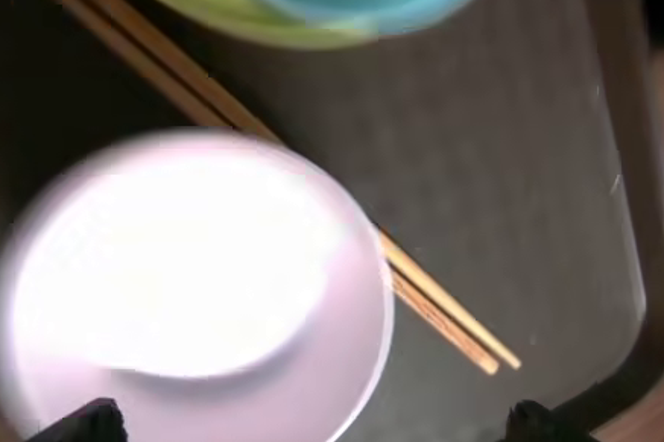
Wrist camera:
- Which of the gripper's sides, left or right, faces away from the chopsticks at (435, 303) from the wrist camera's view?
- Left
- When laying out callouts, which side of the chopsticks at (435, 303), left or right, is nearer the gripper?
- Left
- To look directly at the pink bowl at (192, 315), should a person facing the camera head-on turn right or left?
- Right
